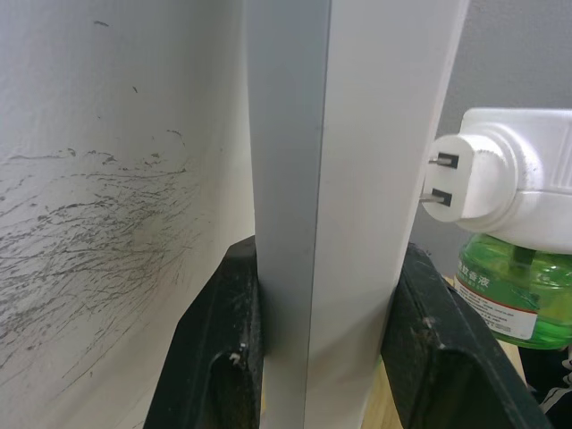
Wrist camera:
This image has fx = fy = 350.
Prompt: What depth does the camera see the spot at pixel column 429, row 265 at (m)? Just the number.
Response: 0.073

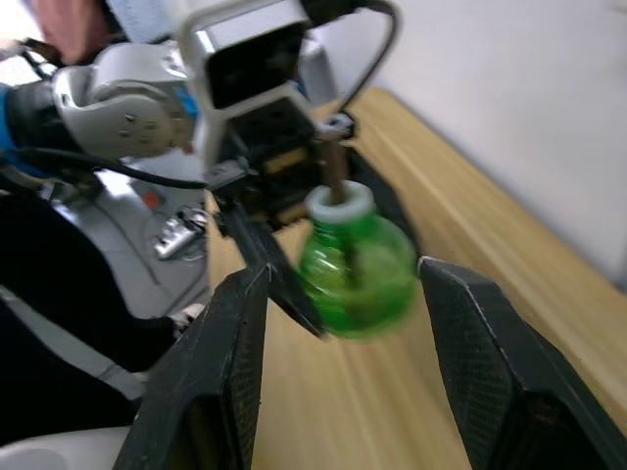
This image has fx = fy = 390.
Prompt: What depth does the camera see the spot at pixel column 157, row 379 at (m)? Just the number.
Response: 0.062

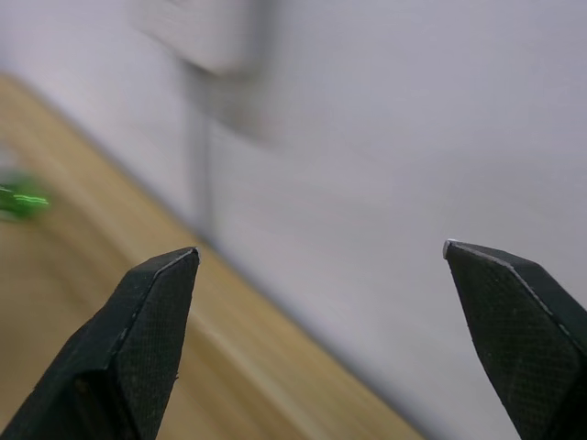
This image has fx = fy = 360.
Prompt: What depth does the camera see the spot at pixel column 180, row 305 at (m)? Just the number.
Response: 0.087

